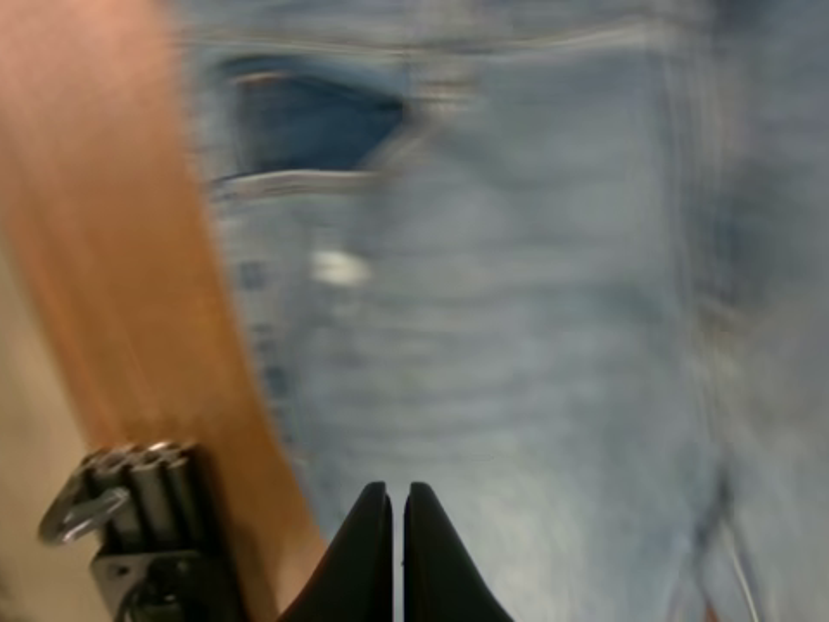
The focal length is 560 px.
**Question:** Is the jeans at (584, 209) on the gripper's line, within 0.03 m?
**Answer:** nope

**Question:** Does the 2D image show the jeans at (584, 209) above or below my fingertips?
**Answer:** above

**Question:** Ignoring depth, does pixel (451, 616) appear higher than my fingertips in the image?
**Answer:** nope

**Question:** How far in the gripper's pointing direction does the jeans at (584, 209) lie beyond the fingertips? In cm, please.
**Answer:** 17.4 cm

